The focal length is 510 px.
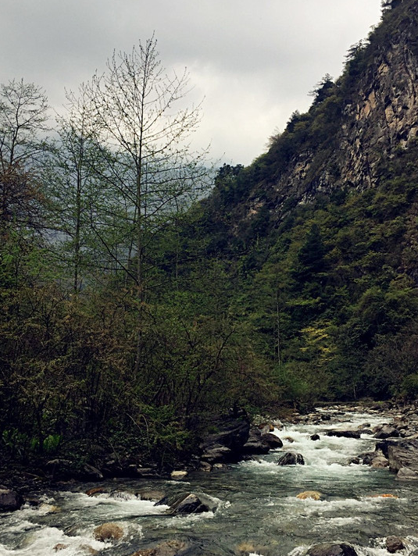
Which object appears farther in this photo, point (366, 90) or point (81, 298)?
point (366, 90)

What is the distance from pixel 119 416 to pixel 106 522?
14.4 feet

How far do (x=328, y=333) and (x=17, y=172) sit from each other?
112 ft

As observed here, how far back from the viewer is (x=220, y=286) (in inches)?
1271

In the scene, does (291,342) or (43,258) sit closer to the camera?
(43,258)

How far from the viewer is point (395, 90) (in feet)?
228

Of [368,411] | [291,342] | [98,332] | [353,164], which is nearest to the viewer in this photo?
[98,332]

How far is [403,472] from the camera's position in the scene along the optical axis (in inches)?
505

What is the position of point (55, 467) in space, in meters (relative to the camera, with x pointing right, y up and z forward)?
(-3.34, -4.15, 11.09)

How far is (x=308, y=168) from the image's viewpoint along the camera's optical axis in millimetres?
80176

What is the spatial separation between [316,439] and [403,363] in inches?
739

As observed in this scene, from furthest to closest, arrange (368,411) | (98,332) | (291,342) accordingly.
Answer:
(291,342), (368,411), (98,332)

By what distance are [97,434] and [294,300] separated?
39.2 metres

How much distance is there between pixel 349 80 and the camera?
265 feet

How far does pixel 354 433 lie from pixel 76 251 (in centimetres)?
1350

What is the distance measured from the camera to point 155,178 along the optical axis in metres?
14.6

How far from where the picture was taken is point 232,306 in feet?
68.0

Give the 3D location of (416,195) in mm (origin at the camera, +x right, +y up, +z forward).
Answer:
(22464, 8889, 55320)

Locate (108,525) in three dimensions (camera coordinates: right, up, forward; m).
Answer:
(-1.57, -3.88, 7.85)

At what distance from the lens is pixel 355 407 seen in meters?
33.7

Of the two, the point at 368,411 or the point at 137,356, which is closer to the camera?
the point at 137,356

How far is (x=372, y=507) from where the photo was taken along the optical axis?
941 cm

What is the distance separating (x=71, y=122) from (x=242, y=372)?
9066 millimetres
